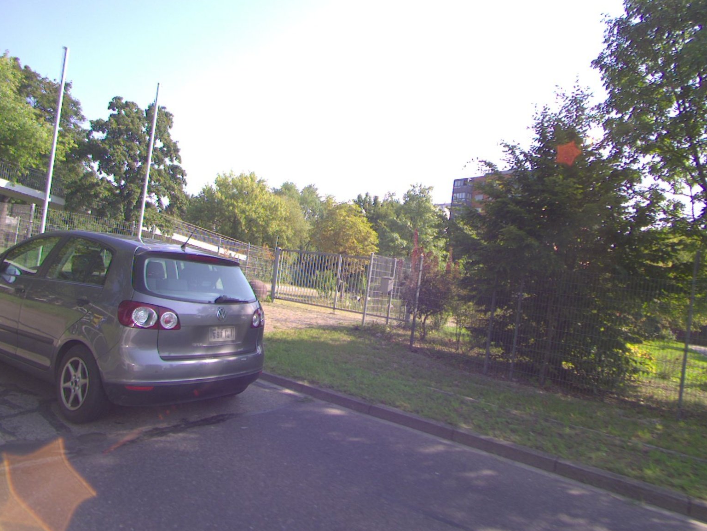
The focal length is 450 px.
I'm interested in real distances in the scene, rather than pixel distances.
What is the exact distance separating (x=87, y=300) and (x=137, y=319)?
2.31 feet

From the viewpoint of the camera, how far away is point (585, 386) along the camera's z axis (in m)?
7.42

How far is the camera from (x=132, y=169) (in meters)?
35.0

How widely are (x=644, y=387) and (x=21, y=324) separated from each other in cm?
1053

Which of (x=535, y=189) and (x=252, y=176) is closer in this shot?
(x=535, y=189)

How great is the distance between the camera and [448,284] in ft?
37.4

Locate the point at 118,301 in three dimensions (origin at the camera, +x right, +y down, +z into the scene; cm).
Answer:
(-187, 28, 370)

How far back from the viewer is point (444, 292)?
452 inches

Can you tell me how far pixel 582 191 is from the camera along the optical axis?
21.7 ft

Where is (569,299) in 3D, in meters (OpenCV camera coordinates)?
(4.12, 0.63, 8.47)

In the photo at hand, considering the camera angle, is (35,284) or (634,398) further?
(634,398)

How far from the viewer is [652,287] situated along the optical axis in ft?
24.7

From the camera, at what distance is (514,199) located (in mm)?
8722

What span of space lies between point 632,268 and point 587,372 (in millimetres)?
1912

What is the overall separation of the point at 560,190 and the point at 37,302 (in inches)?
259

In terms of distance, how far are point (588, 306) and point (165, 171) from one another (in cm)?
3263

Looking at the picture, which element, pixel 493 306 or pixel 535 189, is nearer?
pixel 535 189

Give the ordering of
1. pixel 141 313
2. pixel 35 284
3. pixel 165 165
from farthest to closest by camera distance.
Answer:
pixel 165 165, pixel 35 284, pixel 141 313

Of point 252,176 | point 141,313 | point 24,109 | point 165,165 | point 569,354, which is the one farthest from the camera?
point 252,176

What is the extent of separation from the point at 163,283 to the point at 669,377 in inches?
486

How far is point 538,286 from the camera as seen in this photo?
8.06 m

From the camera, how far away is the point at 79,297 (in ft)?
13.0

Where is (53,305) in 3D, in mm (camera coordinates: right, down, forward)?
(-2609, 342, 4087)
